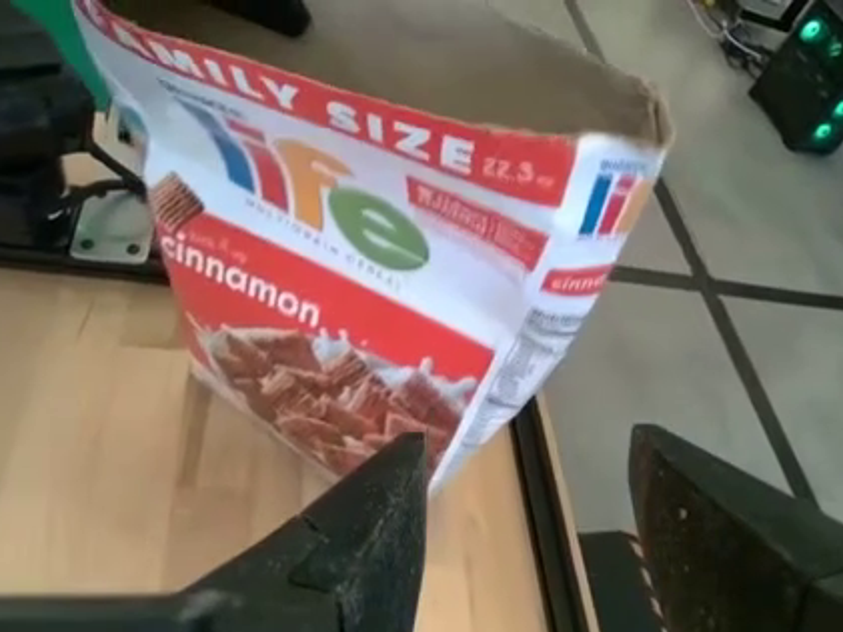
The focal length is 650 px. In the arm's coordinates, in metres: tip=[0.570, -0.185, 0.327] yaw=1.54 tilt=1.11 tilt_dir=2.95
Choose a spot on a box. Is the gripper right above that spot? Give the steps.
Box: pixel (359, 239)
Spot straight below the gripper: below the picture
Offset right in the picture ≈ -0.026 m
Offset up in the picture ≈ 0.162 m
Picture right, in the arm's axes = (cos(yaw), sin(yaw)) = (cos(1.54), sin(1.54)) = (0.031, 1.000)
Picture up, in the arm's axes = (-sin(yaw), cos(yaw)) = (-1.000, 0.031)
Move = offset right × picture right + offset up × picture up = -0.026 × (0.031, 1.000) + 0.162 × (-1.000, 0.031) = (-0.163, -0.021) m
Goal = tip + move = (0.570, -0.185) + (-0.163, -0.021) = (0.407, -0.206) m
Distance to move = √((-0.163)² + (-0.021)²) = 0.164 m
Lined up (within 0.02 m)? 0.164 ≥ 0.02, so no
